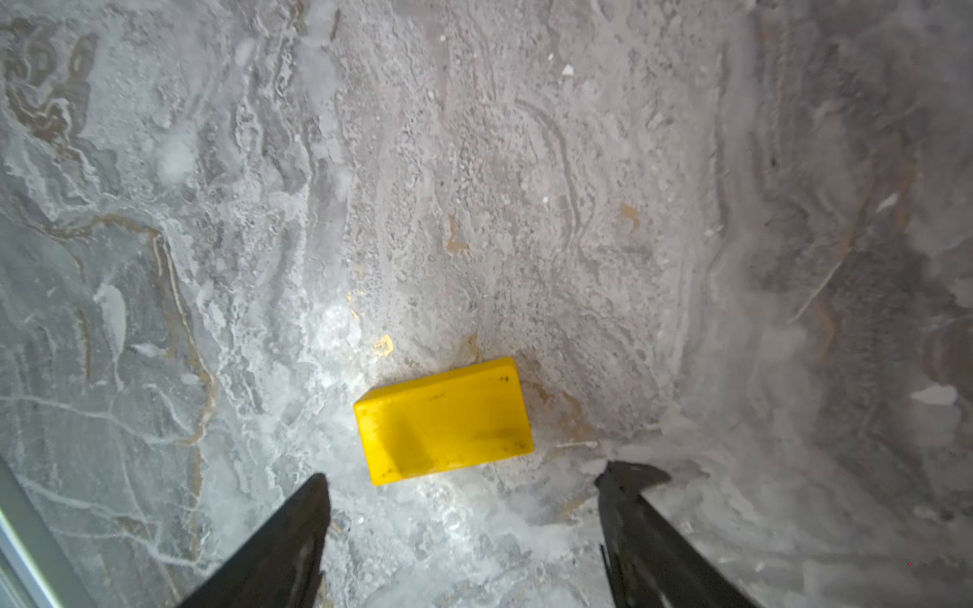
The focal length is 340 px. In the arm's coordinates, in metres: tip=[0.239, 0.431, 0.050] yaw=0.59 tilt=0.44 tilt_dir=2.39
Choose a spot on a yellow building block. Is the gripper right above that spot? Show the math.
Yellow building block: at (445, 418)
Going straight down, the gripper lands at: (476, 456)
Offset right in the picture ≈ -0.011 m
Offset up in the picture ≈ 0.012 m
Picture right, in the arm's axes = (cos(yaw), sin(yaw)) = (cos(0.59), sin(0.59)) = (0.831, 0.556)
Picture up, in the arm's axes = (-sin(yaw), cos(yaw)) = (-0.556, 0.831)
Move = offset right · picture right + offset up · picture up = -0.011 · (0.831, 0.556) + 0.012 · (-0.556, 0.831) = (-0.016, 0.004) m
Target = tip + move = (0.239, 0.431) + (-0.016, 0.004) = (0.223, 0.435) m
Length of the move = √((-0.016)² + 0.004²) = 0.016 m
Lined up (within 0.02 m)? 0.016 < 0.02, so yes
